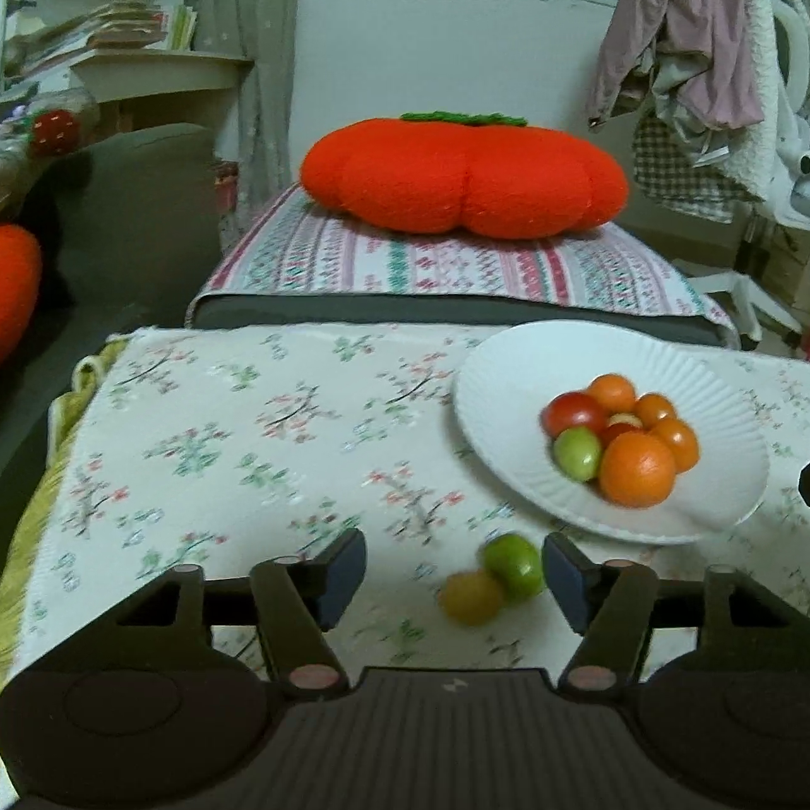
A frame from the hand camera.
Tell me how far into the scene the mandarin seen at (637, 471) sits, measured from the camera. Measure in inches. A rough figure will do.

9 inches

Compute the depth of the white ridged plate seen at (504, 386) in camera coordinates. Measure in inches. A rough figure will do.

12 inches

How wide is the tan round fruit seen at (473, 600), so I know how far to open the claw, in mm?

28 millimeters

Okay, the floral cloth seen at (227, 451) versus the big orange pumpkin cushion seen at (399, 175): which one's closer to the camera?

The floral cloth

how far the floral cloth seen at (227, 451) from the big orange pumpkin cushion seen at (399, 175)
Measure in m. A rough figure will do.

0.28 meters

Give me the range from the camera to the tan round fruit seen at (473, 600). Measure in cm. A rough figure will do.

20 centimeters

